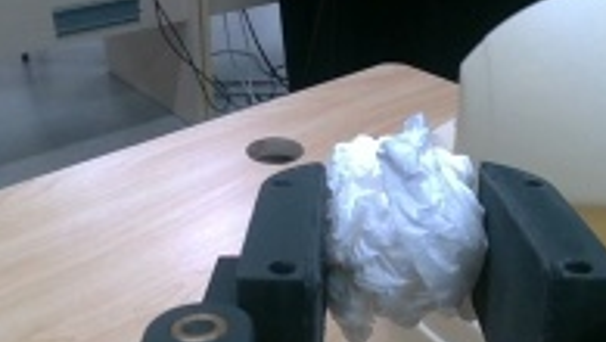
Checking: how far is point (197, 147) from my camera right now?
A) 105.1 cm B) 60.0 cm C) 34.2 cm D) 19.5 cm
B) 60.0 cm
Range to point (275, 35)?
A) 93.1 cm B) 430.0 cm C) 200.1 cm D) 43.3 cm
C) 200.1 cm
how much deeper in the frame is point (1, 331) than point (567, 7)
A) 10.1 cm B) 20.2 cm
B) 20.2 cm
